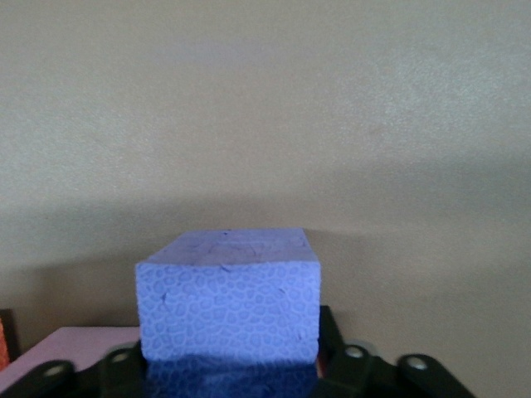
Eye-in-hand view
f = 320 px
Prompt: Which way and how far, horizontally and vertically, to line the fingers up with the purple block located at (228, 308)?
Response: Left by 0.2 cm / up by 3.3 cm.

